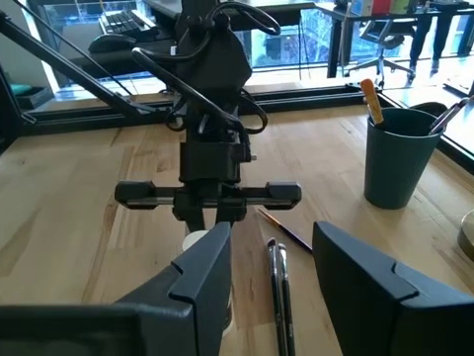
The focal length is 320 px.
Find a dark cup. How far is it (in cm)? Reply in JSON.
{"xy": [400, 142], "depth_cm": 33.8}
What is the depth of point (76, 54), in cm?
69.5
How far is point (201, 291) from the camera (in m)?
0.061
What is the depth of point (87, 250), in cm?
35.6
